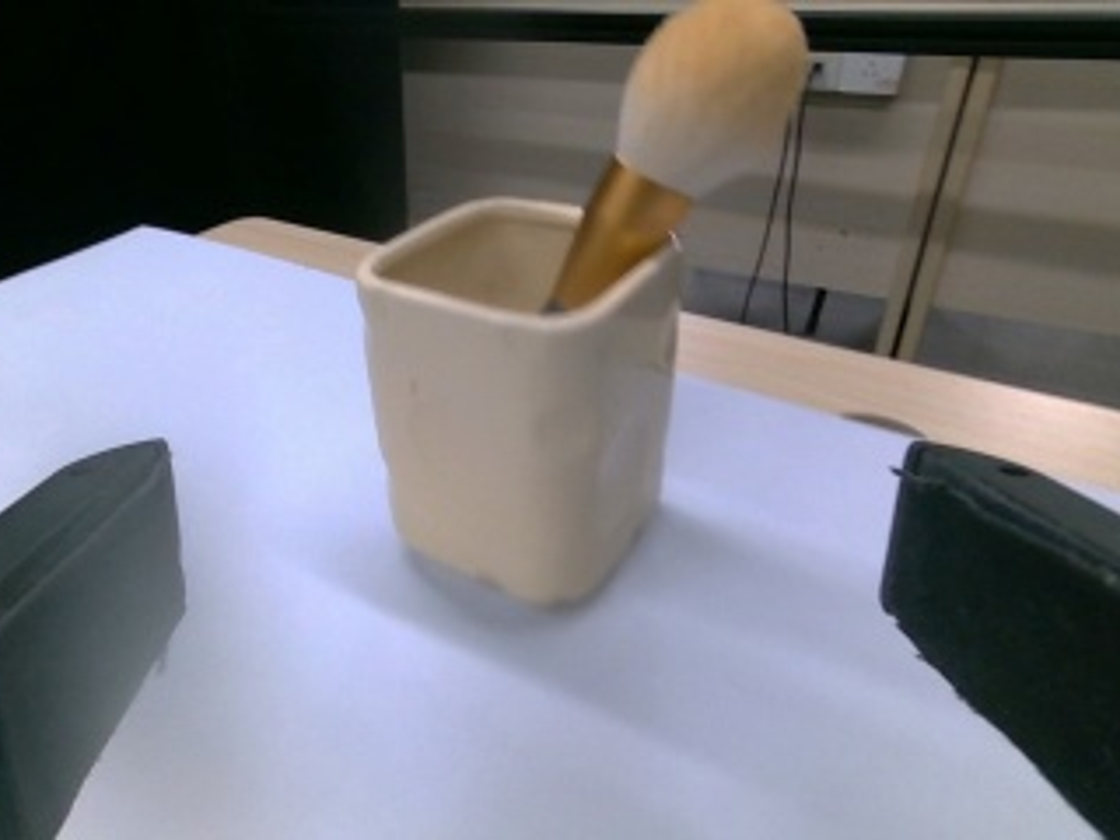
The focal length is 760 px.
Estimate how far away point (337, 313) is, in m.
0.45
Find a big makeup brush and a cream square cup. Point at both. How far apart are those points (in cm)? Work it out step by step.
Big makeup brush: pixel (715, 82), depth ≈ 19.1 cm
Cream square cup: pixel (519, 393), depth ≈ 20.2 cm
Difference across the image ≈ 9.2 cm
Depth difference = 20.2 − 19.1 = 1.1 cm
Total distance = √(difference across the image² + depth difference²) = √(9.2² + 1.1²) = 9.3 cm
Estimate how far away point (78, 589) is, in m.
0.07
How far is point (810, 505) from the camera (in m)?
0.29
